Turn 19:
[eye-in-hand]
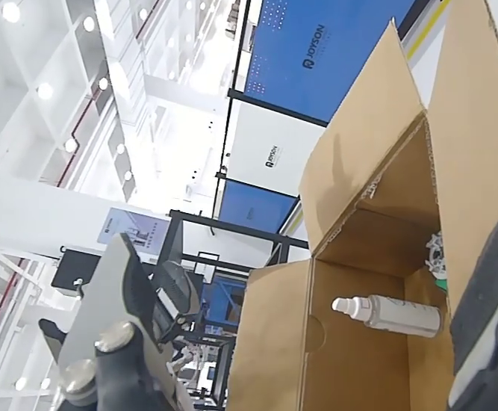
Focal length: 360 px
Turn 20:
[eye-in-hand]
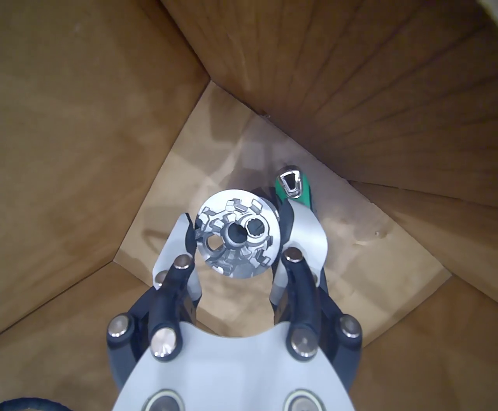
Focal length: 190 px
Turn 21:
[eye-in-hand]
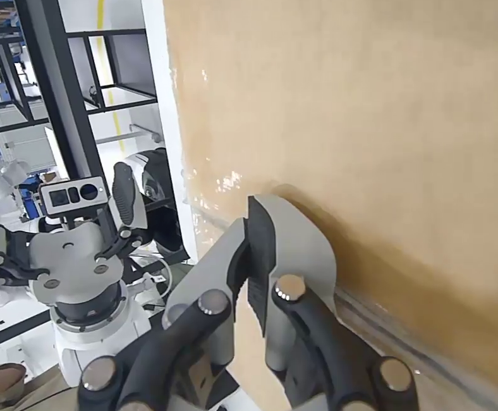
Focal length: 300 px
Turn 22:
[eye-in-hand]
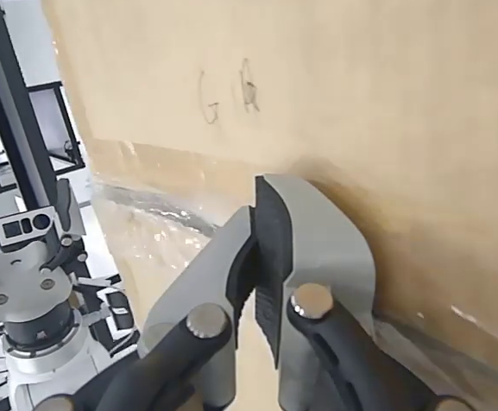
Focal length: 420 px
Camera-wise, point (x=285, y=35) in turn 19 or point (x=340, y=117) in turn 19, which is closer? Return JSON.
{"estimate": "point (x=340, y=117) in turn 19"}
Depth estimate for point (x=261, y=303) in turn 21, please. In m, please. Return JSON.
{"estimate_m": 0.11}
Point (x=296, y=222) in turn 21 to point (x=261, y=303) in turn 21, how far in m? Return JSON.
{"estimate_m": 0.03}
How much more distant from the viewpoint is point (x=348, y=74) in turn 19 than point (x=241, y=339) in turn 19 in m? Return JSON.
{"estimate_m": 2.09}
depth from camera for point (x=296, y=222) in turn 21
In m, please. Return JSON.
{"estimate_m": 0.10}
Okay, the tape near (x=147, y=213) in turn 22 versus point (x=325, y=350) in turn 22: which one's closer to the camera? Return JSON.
{"estimate": "point (x=325, y=350) in turn 22"}
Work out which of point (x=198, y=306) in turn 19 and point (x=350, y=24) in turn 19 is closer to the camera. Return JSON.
{"estimate": "point (x=198, y=306) in turn 19"}
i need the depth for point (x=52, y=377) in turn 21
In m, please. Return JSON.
{"estimate_m": 0.78}
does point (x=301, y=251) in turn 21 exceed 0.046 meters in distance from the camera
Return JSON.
{"estimate": true}
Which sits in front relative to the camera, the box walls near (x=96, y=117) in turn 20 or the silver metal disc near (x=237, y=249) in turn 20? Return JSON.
{"estimate": "box walls"}
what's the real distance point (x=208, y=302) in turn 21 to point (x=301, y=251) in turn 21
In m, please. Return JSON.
{"estimate_m": 0.03}
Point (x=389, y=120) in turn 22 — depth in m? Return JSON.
{"estimate_m": 0.09}
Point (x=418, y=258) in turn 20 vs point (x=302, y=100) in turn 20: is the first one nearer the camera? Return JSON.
{"estimate": false}
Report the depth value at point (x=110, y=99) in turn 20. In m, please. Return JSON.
{"estimate_m": 0.09}
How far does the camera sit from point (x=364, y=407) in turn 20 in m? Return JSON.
{"estimate_m": 0.16}
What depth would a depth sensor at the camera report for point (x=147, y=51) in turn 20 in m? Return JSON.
{"estimate_m": 0.09}
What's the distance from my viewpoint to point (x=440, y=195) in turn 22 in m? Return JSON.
{"estimate_m": 0.08}
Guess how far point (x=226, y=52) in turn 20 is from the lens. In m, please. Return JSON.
{"estimate_m": 0.09}
